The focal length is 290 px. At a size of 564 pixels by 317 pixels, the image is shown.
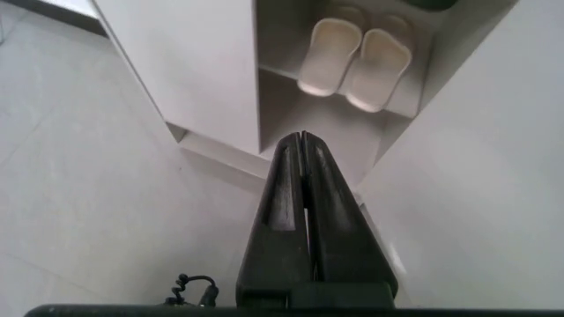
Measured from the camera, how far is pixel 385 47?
480 millimetres

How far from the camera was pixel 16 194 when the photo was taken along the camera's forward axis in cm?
78.2

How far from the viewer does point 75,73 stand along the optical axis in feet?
2.95

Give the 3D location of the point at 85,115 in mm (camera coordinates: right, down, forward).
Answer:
(-572, -122, 837)

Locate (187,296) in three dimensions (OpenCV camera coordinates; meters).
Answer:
(-0.226, 0.339, 0.691)

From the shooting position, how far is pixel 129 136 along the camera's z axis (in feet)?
2.64

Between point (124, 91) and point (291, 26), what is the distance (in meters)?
0.60

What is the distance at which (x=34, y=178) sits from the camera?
2.488ft

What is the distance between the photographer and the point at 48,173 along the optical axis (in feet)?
2.50

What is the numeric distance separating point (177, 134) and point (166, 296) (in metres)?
0.41

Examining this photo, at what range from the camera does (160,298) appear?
0.68 meters

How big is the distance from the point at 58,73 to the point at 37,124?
0.19m

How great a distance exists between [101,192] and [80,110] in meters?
0.28

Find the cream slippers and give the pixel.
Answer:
(377, 72)

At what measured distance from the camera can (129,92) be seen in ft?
2.84
